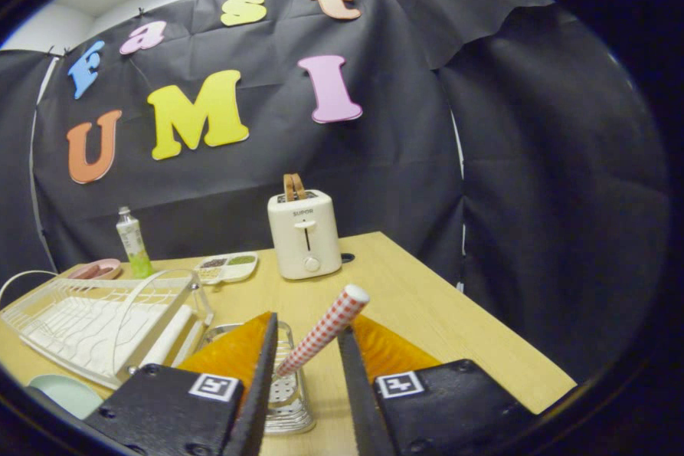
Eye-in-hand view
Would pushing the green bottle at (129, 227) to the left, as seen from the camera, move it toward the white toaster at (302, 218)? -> no
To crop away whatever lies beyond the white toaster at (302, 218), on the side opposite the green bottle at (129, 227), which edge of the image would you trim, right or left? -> right
